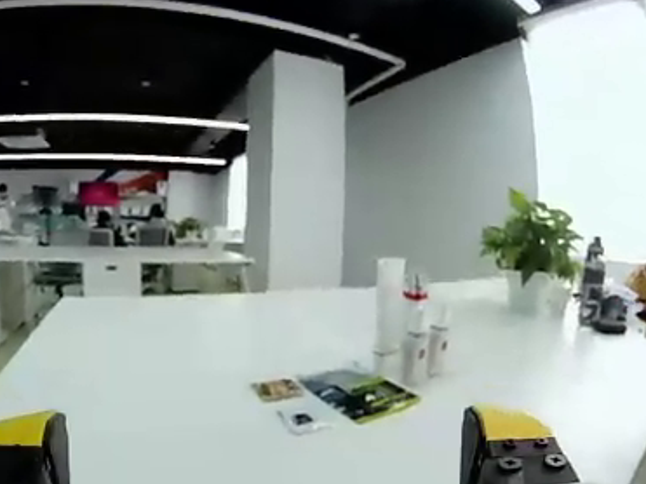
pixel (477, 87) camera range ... 264.9 cm
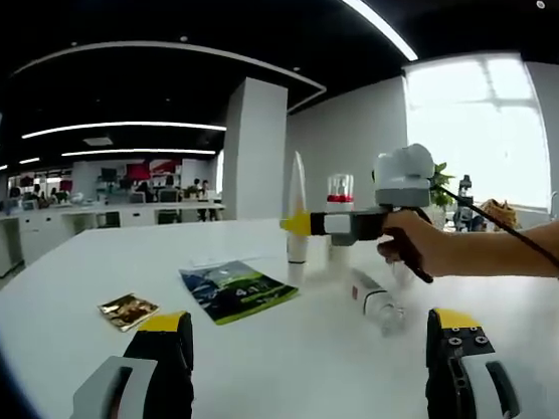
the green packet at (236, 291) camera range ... 26.2 cm
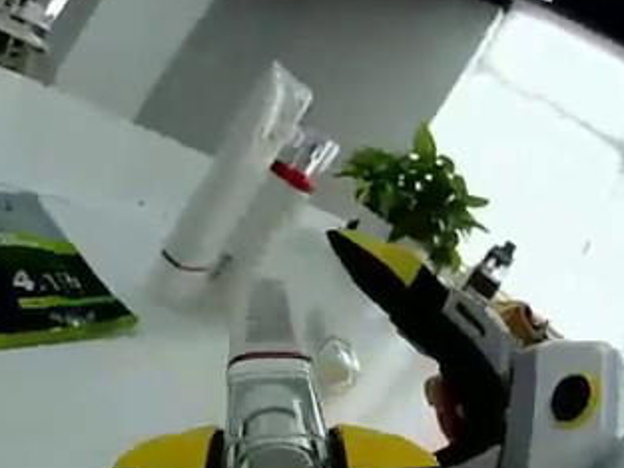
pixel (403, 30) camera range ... 246.9 cm
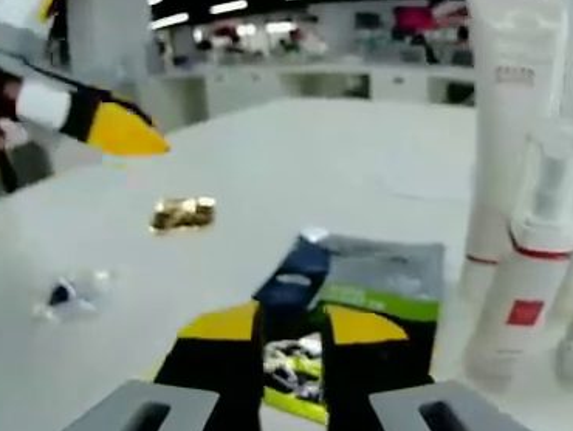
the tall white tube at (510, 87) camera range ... 12.8 cm
